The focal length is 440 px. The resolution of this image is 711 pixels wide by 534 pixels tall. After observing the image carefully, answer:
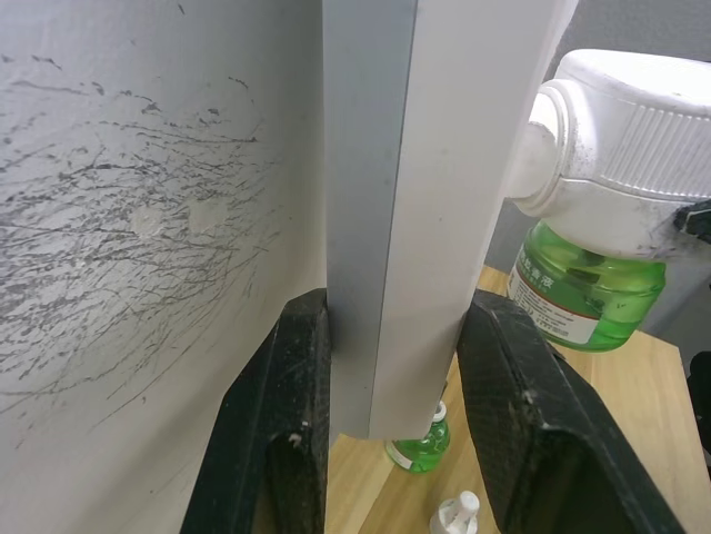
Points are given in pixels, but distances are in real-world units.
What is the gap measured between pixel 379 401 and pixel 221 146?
0.065 metres

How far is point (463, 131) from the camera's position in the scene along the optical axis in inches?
2.50

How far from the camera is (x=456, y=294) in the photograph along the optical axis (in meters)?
0.080

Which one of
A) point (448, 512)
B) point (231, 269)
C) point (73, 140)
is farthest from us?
point (448, 512)

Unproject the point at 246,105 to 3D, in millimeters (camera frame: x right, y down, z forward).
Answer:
(-22, -32, 87)

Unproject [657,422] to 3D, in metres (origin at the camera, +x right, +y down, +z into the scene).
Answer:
(0.292, 0.153, 0.421)

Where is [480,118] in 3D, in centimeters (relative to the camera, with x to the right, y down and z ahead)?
(1.8, -2.1, 6.3)

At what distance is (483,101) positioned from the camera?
61 millimetres

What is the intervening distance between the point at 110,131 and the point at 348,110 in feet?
0.120

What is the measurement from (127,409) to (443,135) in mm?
89

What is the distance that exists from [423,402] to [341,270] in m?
0.043

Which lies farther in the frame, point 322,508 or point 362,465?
point 362,465

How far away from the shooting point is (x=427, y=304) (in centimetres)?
8.1

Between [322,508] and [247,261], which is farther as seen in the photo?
[247,261]

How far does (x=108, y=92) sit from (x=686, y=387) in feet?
1.983

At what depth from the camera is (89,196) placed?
69mm

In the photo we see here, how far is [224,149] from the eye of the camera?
0.291ft

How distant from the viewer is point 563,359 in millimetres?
68

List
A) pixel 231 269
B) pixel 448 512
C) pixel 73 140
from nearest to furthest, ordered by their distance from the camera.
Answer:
pixel 73 140 → pixel 231 269 → pixel 448 512

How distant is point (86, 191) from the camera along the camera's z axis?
0.222 ft

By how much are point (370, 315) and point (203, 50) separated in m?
0.055

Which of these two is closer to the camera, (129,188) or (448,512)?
(129,188)

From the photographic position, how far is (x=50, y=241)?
6.6cm
